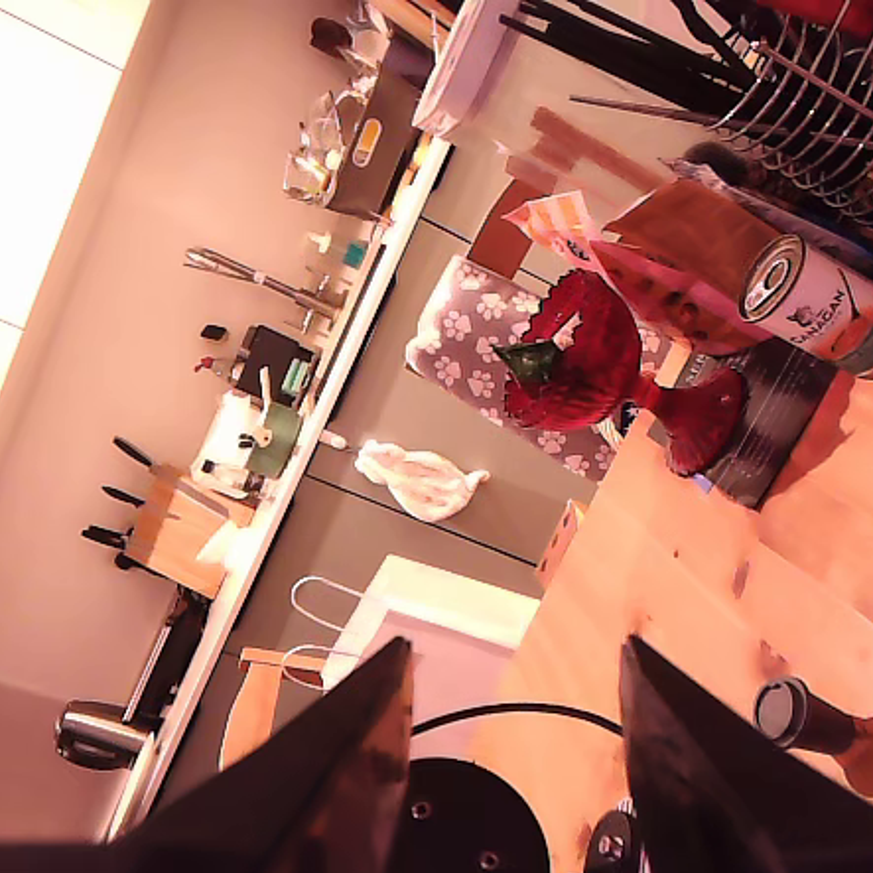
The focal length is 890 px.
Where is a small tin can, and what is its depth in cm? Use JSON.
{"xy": [801, 296], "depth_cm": 50.3}
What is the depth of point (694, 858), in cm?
9.7
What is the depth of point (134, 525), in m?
2.28
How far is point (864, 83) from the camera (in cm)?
50.1
